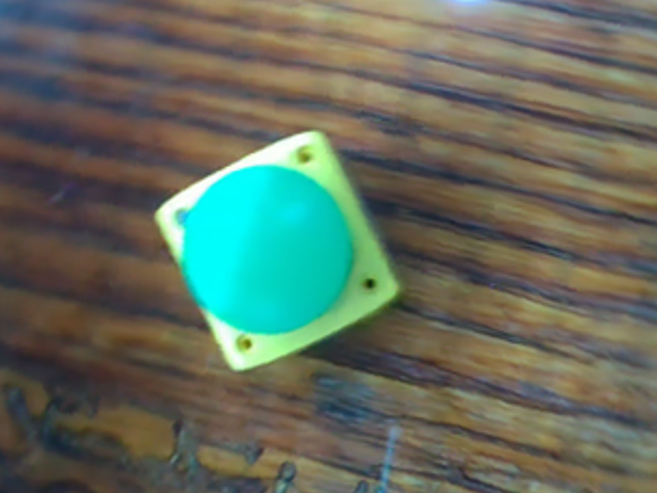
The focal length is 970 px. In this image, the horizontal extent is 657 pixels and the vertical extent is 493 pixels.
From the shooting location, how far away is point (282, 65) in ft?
1.444

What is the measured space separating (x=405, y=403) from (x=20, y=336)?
0.575ft

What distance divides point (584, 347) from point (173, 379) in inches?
7.17

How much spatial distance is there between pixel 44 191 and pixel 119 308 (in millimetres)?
63

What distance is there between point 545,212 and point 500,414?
9.0cm

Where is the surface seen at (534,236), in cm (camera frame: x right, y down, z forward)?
(9.0, -0.4, 42.2)

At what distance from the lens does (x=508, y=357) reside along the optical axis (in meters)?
0.421

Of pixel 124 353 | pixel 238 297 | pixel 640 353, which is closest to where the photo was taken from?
pixel 238 297

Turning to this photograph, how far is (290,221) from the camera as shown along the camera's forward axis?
341 mm

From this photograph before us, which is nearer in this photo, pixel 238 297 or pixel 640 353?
pixel 238 297

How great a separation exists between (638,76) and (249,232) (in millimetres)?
193

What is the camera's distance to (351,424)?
42.9cm

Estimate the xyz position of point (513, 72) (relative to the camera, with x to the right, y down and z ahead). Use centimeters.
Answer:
(8.1, -7.7, 42.7)

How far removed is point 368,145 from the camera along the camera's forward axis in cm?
43.4

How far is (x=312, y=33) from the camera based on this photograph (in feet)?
1.441

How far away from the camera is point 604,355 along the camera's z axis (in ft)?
1.363

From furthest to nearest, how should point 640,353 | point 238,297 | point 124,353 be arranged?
point 124,353
point 640,353
point 238,297

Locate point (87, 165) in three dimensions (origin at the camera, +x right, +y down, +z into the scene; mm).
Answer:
(-108, -36, 449)

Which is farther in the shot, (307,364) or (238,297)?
(307,364)

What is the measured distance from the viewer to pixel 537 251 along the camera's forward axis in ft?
1.383

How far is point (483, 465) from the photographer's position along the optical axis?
1.379 feet

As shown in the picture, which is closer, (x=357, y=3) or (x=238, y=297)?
(x=238, y=297)

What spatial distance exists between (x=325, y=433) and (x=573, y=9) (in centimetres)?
21.6
